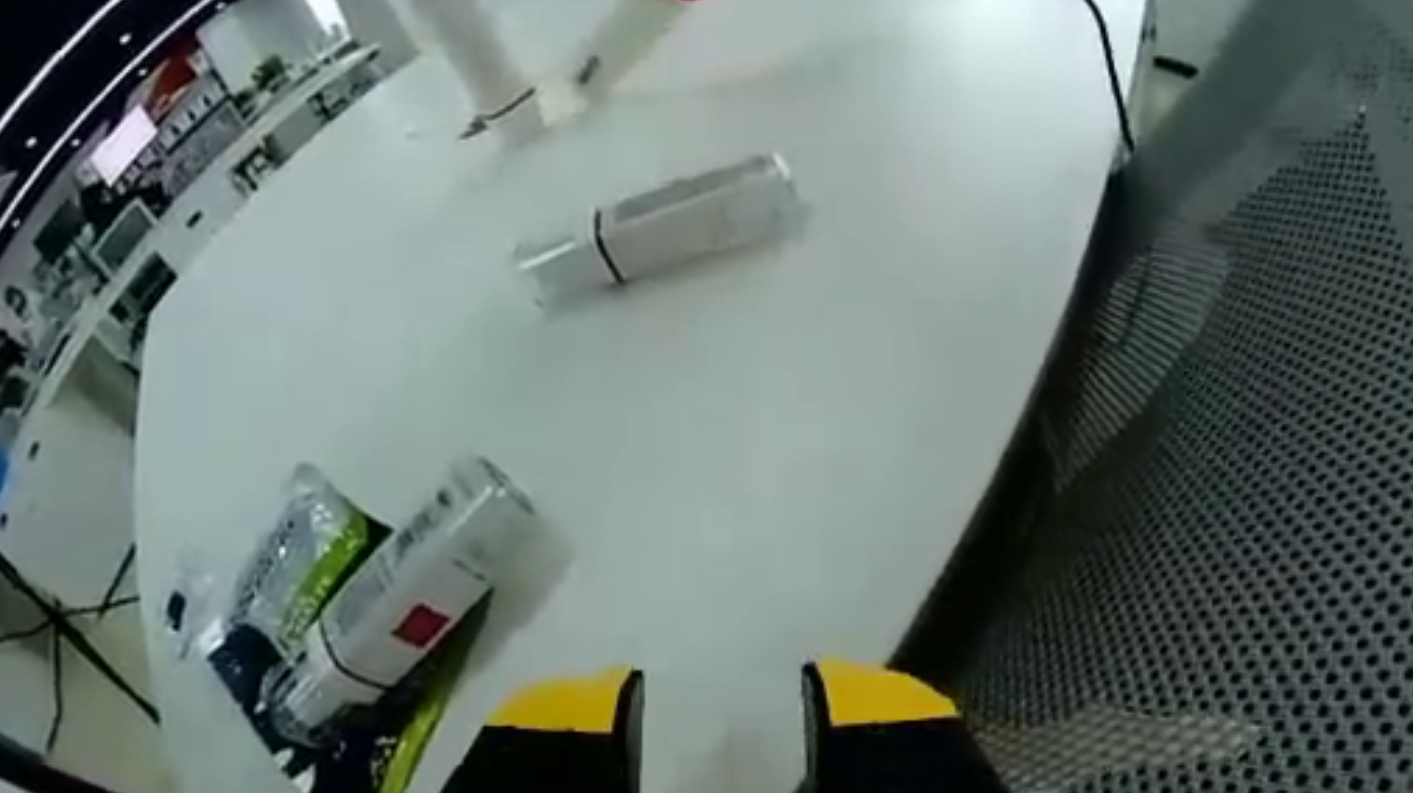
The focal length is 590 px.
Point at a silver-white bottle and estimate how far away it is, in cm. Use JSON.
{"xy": [660, 224], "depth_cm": 23.1}
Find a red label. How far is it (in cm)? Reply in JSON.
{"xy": [423, 624], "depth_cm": 15.7}
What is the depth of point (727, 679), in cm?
14.3
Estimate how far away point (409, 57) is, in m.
2.152
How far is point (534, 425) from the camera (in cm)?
21.6
